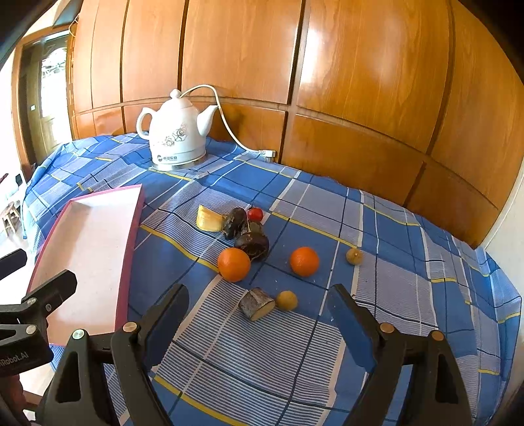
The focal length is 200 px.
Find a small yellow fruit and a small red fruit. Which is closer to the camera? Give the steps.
Small yellow fruit: pixel (287, 300), depth ≈ 21.5 cm
Small red fruit: pixel (254, 214), depth ≈ 32.4 cm
Compare the depths: 21.5 < 32.4
Closer: small yellow fruit
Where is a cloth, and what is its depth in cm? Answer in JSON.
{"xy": [409, 279], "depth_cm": 27.1}
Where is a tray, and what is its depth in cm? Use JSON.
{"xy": [129, 259], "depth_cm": 22.8}
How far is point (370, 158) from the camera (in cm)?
43.4
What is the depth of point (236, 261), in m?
0.23
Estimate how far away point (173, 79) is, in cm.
49.5
